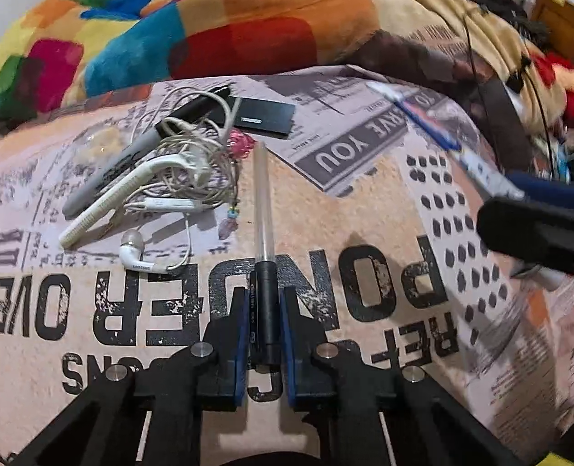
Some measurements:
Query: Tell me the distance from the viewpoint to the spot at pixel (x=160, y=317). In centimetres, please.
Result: 12.6
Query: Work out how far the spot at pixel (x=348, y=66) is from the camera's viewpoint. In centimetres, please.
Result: 26.2
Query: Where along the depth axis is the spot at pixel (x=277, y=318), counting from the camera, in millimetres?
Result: 111
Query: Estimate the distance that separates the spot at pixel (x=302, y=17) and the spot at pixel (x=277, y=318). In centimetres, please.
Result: 31.4
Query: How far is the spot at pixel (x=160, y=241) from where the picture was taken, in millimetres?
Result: 145
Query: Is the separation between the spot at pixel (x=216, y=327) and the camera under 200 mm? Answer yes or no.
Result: yes
